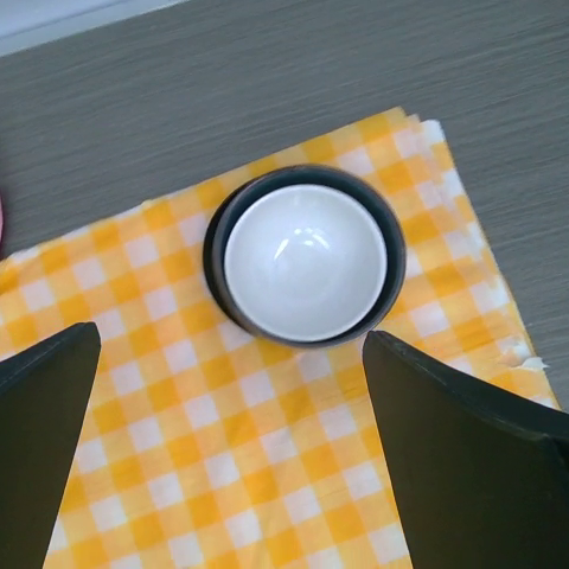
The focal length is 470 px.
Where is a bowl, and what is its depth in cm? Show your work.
Position in the image: (305, 254)
Opposite edges: (304, 165), (304, 347)
Span in the image = 347 - 165 = 182 px
Actual span ≈ 13.7 cm
Distance = focal length * actual span / span in the image = 470 * 13.7 / 182 = 35.4 cm
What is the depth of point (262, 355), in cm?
39.5
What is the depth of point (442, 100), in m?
0.42
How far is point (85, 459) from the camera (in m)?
0.40
